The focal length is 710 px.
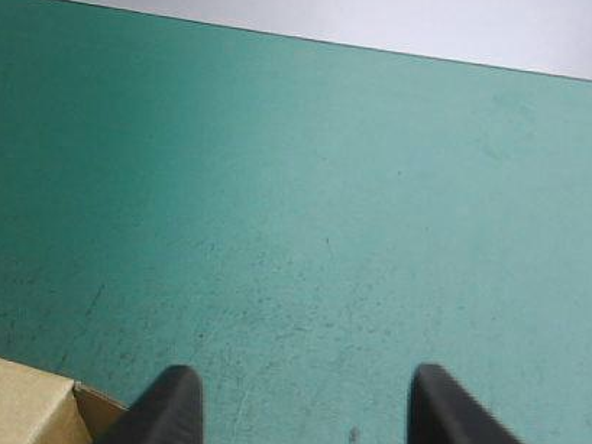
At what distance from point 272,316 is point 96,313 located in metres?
0.12

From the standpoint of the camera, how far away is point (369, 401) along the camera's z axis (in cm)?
45.7

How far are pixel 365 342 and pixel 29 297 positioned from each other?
0.23 metres

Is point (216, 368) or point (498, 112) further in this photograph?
point (498, 112)

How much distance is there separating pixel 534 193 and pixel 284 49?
0.829 ft

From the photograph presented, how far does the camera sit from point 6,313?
0.48 m

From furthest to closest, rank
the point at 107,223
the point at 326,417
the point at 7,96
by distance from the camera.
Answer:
the point at 7,96, the point at 107,223, the point at 326,417

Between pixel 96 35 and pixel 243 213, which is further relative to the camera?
pixel 96 35

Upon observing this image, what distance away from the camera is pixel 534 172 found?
57.3 cm

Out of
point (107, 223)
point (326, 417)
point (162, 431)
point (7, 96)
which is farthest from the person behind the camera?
point (7, 96)

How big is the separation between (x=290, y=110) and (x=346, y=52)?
9.0cm

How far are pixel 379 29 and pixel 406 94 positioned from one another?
1300mm

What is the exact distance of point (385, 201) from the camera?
551mm

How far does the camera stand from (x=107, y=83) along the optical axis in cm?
61.5

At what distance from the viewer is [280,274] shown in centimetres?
51.0

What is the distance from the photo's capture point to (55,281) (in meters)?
0.50

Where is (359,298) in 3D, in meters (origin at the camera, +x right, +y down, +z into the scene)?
(0.045, 0.054, 0.500)

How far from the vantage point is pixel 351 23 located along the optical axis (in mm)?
1865

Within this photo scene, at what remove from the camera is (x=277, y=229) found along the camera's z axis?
0.53 metres

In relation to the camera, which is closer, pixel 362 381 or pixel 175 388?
pixel 175 388

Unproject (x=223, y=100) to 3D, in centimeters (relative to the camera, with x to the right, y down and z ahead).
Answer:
(-6.1, -10.3, 60.7)

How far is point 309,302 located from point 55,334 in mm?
171

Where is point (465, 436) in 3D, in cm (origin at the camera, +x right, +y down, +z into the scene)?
(2.2, 2.8, 9.3)
